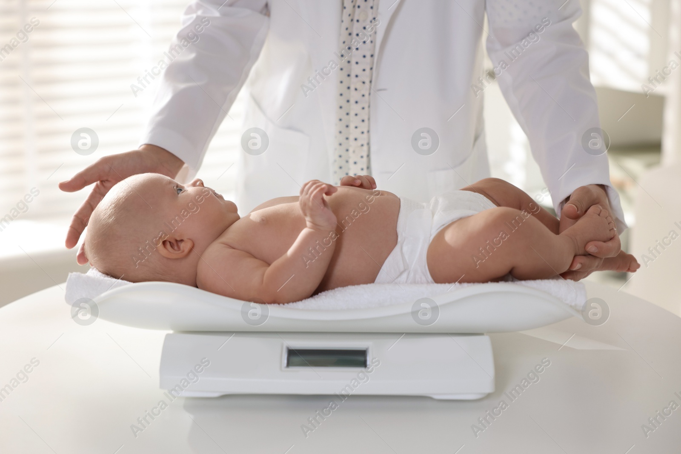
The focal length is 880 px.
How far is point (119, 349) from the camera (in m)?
0.97
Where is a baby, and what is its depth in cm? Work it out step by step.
Location: (330, 239)
Endpoints: (89, 239), (636, 263)
Size in pixels = sqrt((636 - 89)**2 + (263 - 239)**2) = 548 px
Real size ~ 62.8 cm
Distance from the camera = focal length * real size / size in pixels = 880 * 62.8 / 548 = 100.8 cm
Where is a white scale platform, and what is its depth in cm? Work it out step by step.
Location: (336, 347)
Endpoints: (101, 316), (578, 313)
Size in pixels = sqrt((578 - 101)**2 + (316 - 313)**2) = 477 px
Real size ~ 46.1 cm
Distance from the camera = focal length * real size / size in pixels = 880 * 46.1 / 477 = 85.0 cm
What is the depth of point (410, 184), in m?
1.32
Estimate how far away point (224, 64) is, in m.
1.26
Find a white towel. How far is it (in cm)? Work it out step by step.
Location: (347, 292)
Endpoints: (69, 289), (584, 292)
Size in pixels = sqrt((584 - 69)**2 + (292 - 289)**2) = 515 px
Real size ~ 52.1 cm
Distance from the camera = focal length * real size / size in pixels = 880 * 52.1 / 515 = 89.0 cm
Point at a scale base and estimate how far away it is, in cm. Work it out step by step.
Location: (329, 365)
Endpoints: (163, 362), (492, 365)
Size in pixels = sqrt((492 - 163)**2 + (365 - 362)**2) = 329 px
Real size ~ 32.0 cm
Distance from the camera = focal length * real size / size in pixels = 880 * 32.0 / 329 = 85.6 cm
